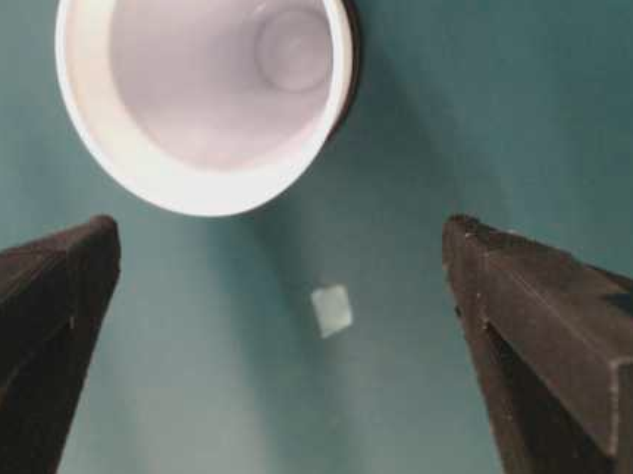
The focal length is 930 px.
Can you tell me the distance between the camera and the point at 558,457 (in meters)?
0.099

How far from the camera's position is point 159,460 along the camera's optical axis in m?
0.342

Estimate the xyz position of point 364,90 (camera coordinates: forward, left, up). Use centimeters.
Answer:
(31.9, -1.7, 5.1)

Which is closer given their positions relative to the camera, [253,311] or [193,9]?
[193,9]

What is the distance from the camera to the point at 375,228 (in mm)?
325

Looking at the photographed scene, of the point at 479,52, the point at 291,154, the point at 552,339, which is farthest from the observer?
the point at 479,52

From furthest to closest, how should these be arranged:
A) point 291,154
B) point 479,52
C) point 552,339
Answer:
point 479,52 → point 291,154 → point 552,339

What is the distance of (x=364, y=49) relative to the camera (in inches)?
12.48

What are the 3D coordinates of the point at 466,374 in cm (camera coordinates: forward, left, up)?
(33.2, -5.4, -5.0)

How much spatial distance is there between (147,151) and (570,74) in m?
0.151

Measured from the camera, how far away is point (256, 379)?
1.101ft

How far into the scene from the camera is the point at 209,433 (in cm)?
34.0

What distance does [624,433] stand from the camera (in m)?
0.068

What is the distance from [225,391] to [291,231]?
0.064 metres

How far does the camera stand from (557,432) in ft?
0.329

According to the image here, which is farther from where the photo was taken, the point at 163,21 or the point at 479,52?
the point at 479,52

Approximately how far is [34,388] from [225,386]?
23.8 centimetres

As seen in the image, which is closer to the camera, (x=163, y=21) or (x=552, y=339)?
(x=552, y=339)

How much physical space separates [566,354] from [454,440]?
265mm

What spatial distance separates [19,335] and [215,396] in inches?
10.03

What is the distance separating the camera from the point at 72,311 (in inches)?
4.14

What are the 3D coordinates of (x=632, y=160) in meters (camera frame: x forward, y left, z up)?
(0.318, -0.110, 0.027)

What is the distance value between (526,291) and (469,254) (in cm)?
2.4
